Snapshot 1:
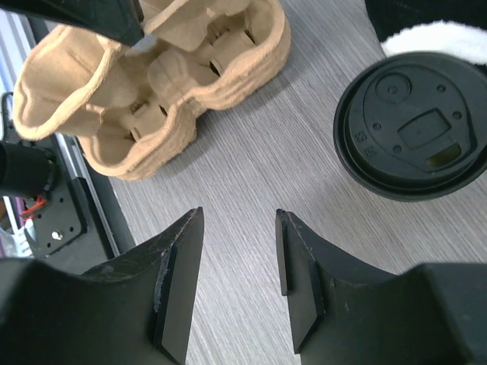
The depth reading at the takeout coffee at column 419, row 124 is 16.5cm.
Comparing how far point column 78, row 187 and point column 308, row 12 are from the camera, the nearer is point column 308, row 12.
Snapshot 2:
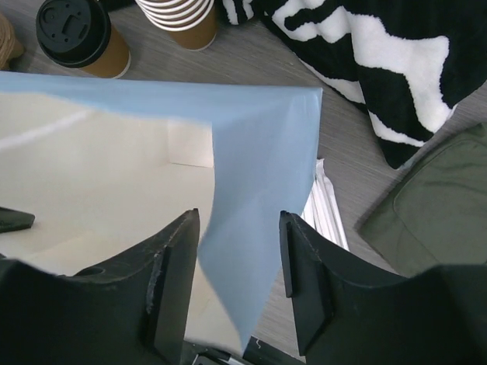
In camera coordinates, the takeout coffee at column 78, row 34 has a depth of 34.5cm.
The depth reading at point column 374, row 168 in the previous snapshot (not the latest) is 16.7cm.
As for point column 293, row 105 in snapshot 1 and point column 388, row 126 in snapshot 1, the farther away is point column 293, row 105 in snapshot 1.
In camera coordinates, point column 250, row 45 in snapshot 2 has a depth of 43.0cm.
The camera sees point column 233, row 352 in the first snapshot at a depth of 28.7cm.
